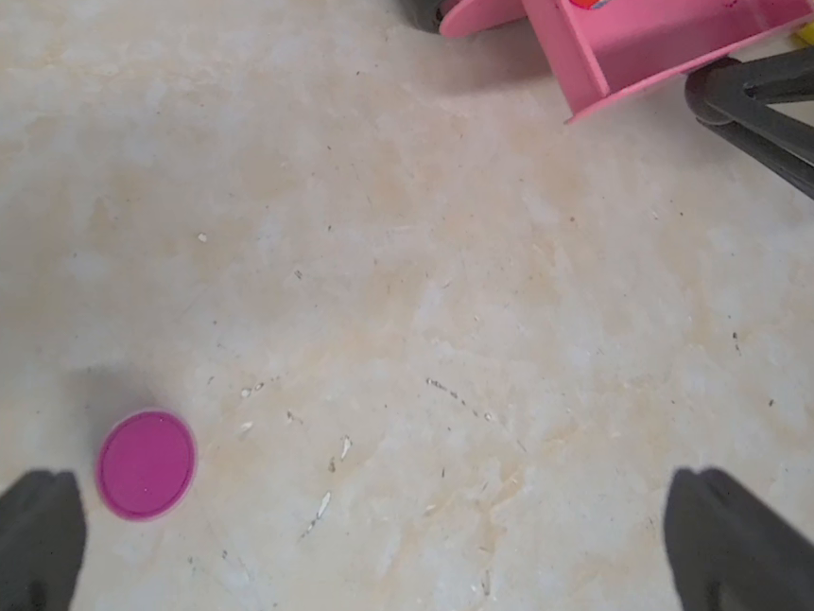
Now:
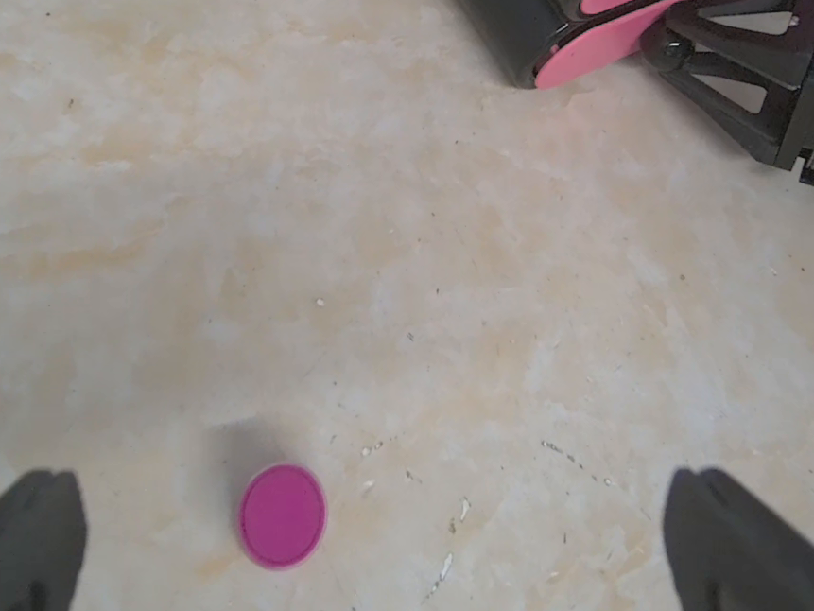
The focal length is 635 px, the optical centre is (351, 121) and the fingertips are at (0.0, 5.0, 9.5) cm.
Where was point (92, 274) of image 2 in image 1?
out of view
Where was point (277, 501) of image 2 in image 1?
[142, 449]
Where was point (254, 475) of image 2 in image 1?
[117, 423]
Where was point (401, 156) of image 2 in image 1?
[298, 85]
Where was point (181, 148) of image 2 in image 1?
[46, 62]
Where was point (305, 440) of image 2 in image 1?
[179, 382]
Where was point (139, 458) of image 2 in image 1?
out of view
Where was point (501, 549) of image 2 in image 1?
[380, 485]
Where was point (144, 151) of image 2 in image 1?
[0, 63]
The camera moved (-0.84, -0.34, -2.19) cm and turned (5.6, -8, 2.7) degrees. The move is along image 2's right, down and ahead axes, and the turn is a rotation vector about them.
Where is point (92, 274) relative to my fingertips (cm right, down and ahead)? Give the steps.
Same point in image 1: out of view, so can't triangulate
Depth ≈ 27.9 cm
Right of the camera ≈ -11.4 cm
Down from the camera ≈ 6.3 cm
Offset = (right, down, depth) - fingertips = (-11.4, 6.3, 27.9) - (0.0, 5.0, 9.5) = (-11.4, 1.3, 18.4) cm
Would closing now pinch that exact spot? no
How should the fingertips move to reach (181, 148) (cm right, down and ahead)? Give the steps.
Same point in image 1: (46, 62)
Lens distortion: small
Corrected for the turn = (46, 62) rotated by (-5.6, 8, -2.7) degrees = (149, 137)
Parallax in x = 149 - 181 = -32 px
Pixels from centre = 149 - 351 = -202 px
Depth = (focal length * move right - pixels from centre * move ahead) / parallax = (635 * (-0.84) - (-202) * (-2.19)) / (-32) = (-533.4 - 442.38) / (-32) = -975.78 / (-32) = 30.5 cm
Right of the camera = (x - centre x) * depth / focal length = (181 - 351) * 30.5 / 635 = -8.2 cm
Down from the camera = (y - centre y) * depth / focal length = (148 - 121) * 30.5 / 635 = 1.3 cm
Offset = (right, down, depth) - fingertips = (-8.2, 1.3, 30.5) - (0.0, 5.0, 9.5) = (-8.2, -3.7, 21.0) cm
Would closing now pinch that exact spot? no
